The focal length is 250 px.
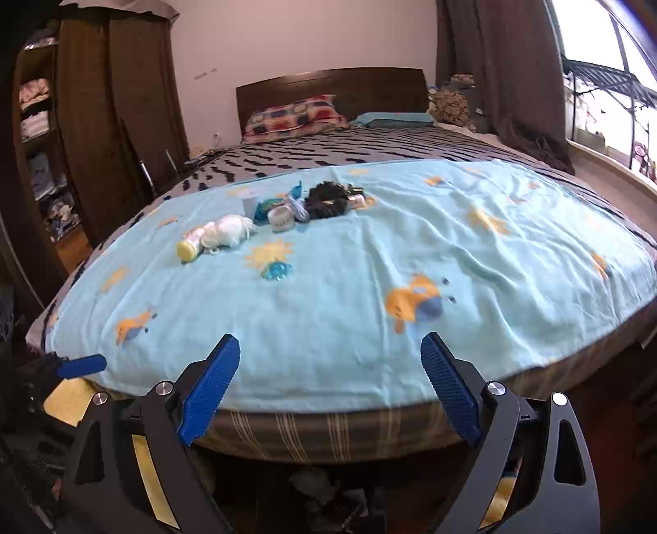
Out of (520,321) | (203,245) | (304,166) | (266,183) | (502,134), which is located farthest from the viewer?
(502,134)

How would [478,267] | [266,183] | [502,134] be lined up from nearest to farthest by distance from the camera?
[478,267], [266,183], [502,134]

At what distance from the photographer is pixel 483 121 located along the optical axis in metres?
1.173

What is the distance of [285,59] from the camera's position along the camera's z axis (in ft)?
4.698

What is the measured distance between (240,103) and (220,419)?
6.840 feet

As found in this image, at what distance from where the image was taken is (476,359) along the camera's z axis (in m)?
0.154

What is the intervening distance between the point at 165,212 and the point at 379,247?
1.882 feet

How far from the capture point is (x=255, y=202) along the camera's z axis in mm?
387

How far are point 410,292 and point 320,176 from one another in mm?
426

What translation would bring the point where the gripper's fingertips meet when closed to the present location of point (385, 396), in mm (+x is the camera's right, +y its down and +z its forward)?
(41, 54, 33)

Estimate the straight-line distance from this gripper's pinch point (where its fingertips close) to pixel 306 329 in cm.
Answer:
6.7

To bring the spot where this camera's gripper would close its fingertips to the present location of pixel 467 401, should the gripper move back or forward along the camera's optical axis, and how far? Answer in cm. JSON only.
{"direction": "back", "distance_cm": 6.6}

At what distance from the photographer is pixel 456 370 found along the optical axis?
77 millimetres

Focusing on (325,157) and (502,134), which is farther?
(502,134)

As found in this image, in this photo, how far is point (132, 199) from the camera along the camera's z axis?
120.2 cm

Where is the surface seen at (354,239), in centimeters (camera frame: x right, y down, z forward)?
(3.1, -3.5, 28.7)

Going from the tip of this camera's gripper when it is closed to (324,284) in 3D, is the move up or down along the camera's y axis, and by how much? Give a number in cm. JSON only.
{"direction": "up", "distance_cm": 2.4}

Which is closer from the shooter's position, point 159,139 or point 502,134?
point 502,134

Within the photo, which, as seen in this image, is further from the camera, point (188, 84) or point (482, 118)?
point (188, 84)

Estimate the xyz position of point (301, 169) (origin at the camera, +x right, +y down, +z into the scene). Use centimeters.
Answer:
(-7.0, -27.4, 64.6)

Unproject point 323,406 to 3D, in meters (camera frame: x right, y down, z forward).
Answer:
(-0.003, 0.099, 0.166)

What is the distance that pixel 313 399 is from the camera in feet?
0.550

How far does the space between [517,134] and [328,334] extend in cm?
138.9

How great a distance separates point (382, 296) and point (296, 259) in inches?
4.46

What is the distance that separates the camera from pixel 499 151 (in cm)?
79.6

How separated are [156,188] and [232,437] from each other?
1.683 meters

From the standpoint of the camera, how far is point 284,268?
265 mm
